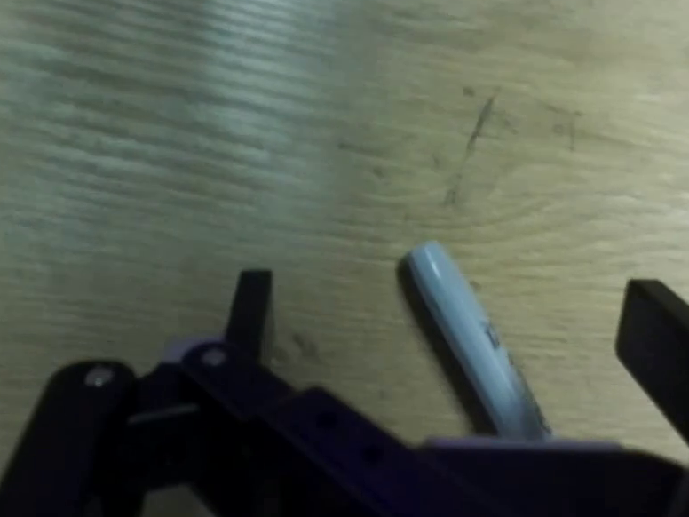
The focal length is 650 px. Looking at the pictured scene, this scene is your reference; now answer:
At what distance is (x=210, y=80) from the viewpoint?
204mm

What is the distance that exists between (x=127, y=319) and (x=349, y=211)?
77mm

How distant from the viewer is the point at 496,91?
233 mm

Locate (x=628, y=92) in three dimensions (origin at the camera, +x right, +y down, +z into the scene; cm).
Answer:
(10.6, -6.2, 24.9)

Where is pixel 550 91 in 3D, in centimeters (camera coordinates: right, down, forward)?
(7.5, -6.1, 23.9)

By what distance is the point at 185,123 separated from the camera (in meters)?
0.201

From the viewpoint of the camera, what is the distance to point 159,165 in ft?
0.646

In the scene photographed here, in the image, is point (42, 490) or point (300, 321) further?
point (300, 321)

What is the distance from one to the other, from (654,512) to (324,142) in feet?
0.497

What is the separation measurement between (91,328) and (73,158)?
0.051 m

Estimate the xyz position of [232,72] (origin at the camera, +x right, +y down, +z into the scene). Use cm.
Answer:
(-3.6, -6.0, 20.7)

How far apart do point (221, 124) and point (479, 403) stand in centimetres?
12.4

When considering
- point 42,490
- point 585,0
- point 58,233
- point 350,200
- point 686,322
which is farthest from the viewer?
point 585,0

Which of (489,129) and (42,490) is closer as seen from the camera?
(42,490)

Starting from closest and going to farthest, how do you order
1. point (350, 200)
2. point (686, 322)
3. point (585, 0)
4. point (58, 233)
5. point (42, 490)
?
point (42, 490), point (686, 322), point (58, 233), point (350, 200), point (585, 0)

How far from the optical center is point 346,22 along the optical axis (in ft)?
0.721

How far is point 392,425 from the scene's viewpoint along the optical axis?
0.209 metres

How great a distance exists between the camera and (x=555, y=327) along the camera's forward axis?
0.230 m

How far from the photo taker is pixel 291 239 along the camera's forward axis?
206 mm

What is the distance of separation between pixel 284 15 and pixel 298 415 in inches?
6.28

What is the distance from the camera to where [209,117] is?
203 mm

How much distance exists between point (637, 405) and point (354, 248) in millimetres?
116

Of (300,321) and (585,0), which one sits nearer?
(300,321)
